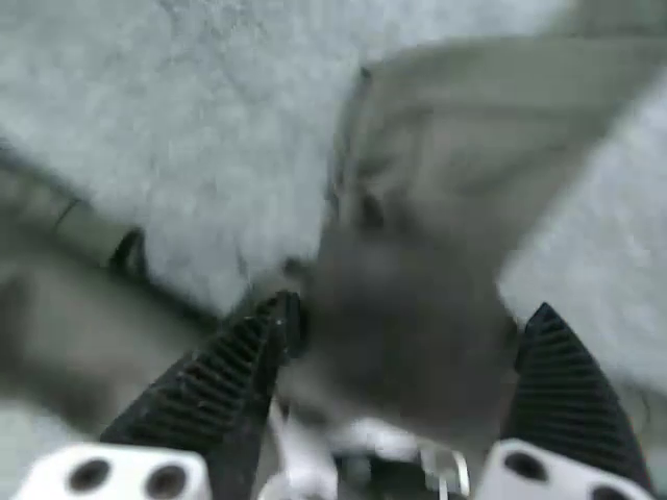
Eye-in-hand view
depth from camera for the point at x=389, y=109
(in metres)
0.130
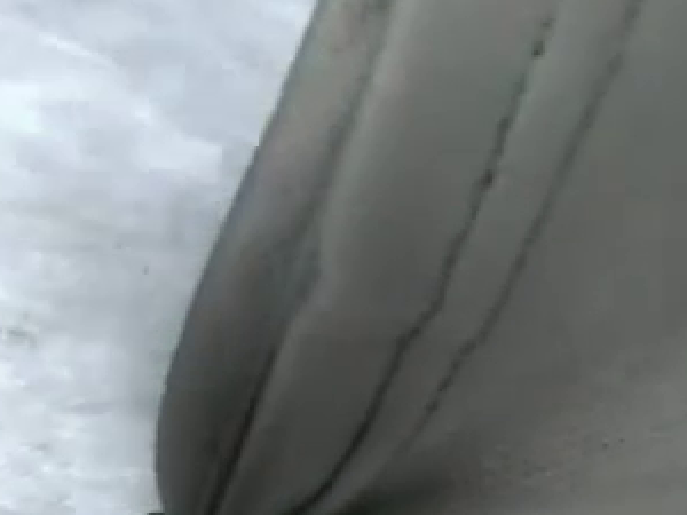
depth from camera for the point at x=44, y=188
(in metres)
0.099
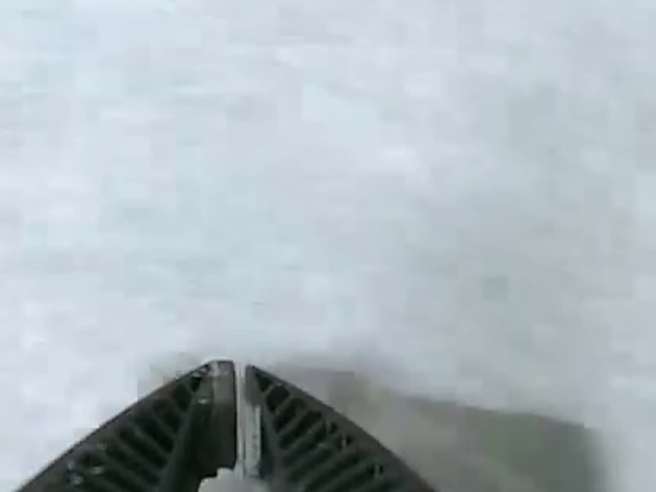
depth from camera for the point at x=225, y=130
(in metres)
0.294
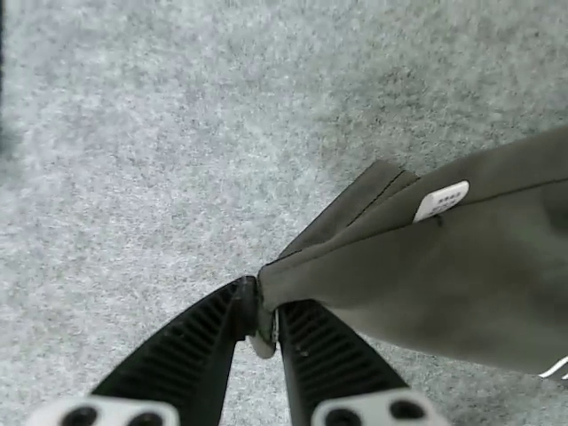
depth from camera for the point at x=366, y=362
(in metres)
0.088
